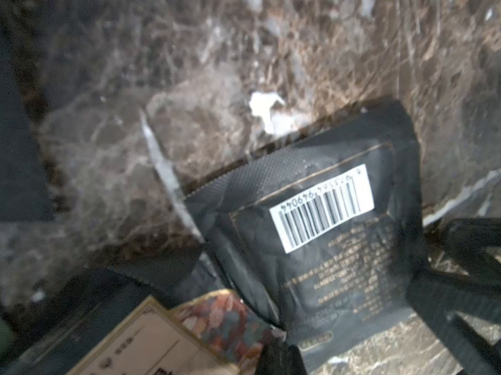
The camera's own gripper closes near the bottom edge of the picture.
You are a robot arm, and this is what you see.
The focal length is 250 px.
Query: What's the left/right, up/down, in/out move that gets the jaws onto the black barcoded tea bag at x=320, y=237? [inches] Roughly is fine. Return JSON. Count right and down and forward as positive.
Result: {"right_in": 0, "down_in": -2, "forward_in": 0}
